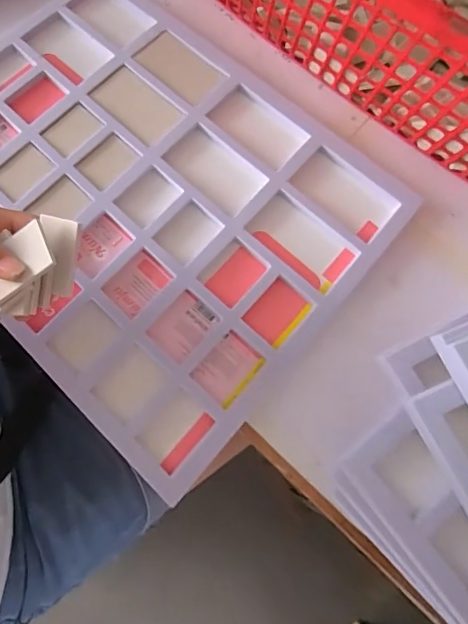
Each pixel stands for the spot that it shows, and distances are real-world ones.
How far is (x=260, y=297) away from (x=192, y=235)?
0.081m

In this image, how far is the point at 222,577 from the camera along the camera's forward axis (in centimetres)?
130.7

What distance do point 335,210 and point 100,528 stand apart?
0.357m

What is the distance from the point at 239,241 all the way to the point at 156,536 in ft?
3.671

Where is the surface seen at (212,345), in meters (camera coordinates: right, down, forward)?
(-0.023, 0.023, 0.411)

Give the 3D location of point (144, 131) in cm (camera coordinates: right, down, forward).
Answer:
(-8.7, -17.6, 42.2)

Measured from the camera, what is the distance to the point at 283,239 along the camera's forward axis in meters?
0.450

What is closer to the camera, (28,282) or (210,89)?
(28,282)

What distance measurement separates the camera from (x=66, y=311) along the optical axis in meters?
0.388

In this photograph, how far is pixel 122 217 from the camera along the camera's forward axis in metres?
0.412

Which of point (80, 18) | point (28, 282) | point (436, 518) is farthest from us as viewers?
point (80, 18)

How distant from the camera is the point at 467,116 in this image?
16.28 inches

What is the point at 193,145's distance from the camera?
44.4 centimetres

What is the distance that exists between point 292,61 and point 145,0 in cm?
17.7

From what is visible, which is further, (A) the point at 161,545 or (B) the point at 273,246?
(A) the point at 161,545

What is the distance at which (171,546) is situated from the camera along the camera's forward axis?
132.8cm

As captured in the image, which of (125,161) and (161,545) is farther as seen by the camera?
(161,545)

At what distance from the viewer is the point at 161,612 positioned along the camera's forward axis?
4.171ft

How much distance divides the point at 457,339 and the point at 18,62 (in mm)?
458

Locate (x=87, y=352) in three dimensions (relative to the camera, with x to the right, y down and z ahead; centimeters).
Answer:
(-12.6, 3.2, 39.2)

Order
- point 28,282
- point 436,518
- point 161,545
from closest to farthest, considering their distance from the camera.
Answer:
point 28,282 → point 436,518 → point 161,545

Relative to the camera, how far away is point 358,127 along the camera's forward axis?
490mm

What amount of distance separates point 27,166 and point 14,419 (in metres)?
0.236
